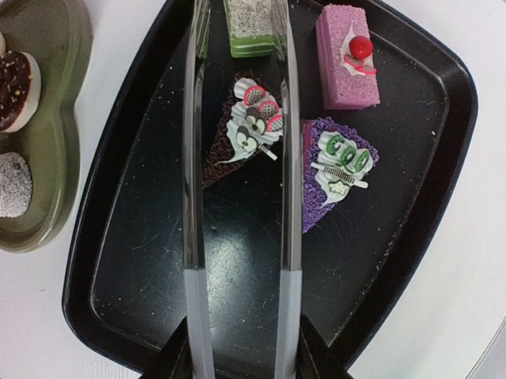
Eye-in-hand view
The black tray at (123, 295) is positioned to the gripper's left.
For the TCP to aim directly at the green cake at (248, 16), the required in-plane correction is 0.00 m to the right and 0.12 m up.
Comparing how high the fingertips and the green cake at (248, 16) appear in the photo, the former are lower.
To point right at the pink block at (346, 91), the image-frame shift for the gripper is up.
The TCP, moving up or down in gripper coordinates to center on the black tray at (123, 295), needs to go 0.08 m down.
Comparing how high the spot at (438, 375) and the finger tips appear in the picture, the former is lower.
